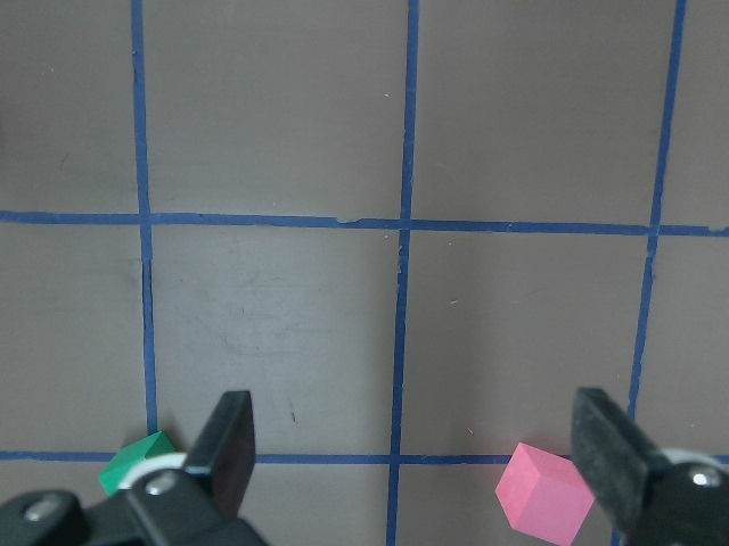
camera depth of the surface at (622, 482) (centimeters)	11
the surface at (304, 460) distance from lens (centimeters)	54
the surface at (273, 313) observed depth (centimeters)	51
camera depth of the surface at (448, 138) (centimeters)	49
depth to the surface at (150, 297) (centimeters)	50
